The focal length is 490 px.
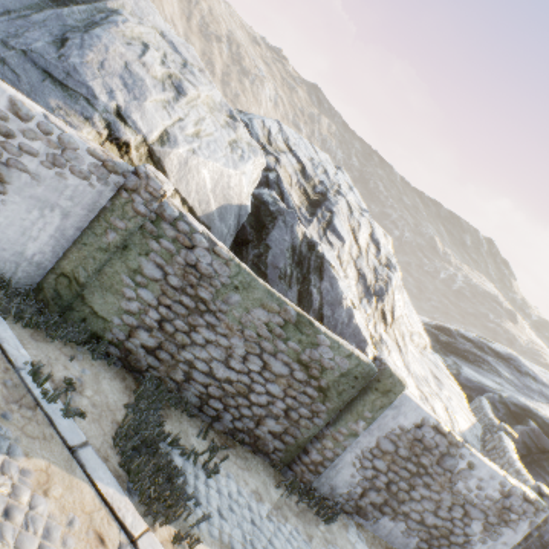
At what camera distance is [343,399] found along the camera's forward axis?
34.7 feet

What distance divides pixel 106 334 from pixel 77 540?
12.4 feet

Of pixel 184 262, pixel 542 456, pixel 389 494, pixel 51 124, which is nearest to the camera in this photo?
pixel 51 124

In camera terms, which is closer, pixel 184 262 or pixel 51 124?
pixel 51 124

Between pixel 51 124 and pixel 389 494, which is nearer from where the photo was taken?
pixel 51 124

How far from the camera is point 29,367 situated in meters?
7.47

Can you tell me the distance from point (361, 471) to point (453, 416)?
8605 millimetres

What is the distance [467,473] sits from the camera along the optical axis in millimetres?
11928

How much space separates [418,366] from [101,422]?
14771mm

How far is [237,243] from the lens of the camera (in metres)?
13.1

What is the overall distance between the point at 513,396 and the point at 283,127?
16.8 metres

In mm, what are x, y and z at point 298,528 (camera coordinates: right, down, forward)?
(436, 4689, 9869)

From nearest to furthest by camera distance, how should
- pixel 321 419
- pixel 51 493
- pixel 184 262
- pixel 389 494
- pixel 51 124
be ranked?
pixel 51 493 → pixel 51 124 → pixel 184 262 → pixel 321 419 → pixel 389 494

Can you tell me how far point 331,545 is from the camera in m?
10.3

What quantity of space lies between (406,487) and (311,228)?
7973mm

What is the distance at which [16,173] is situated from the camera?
7.57 m

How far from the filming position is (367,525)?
12.0 meters

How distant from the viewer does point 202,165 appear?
10.8m

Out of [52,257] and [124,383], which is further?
[124,383]

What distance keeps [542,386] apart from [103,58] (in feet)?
95.7

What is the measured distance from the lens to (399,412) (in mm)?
10947

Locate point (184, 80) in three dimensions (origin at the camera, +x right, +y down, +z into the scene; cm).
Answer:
(-226, -489, 1167)

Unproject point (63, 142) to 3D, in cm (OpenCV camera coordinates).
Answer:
(-341, -214, 757)
